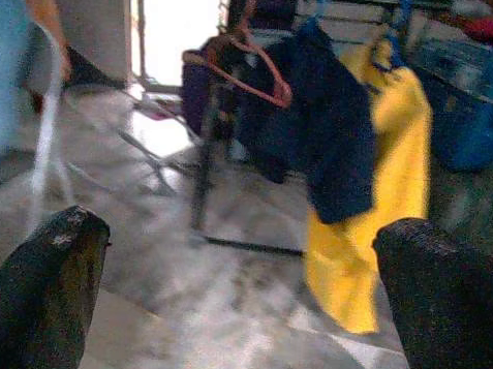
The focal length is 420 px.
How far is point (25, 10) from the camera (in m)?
0.908
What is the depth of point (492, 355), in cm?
6.6
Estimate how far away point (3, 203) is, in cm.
86.1
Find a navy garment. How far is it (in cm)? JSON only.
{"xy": [330, 159], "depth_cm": 74.7}
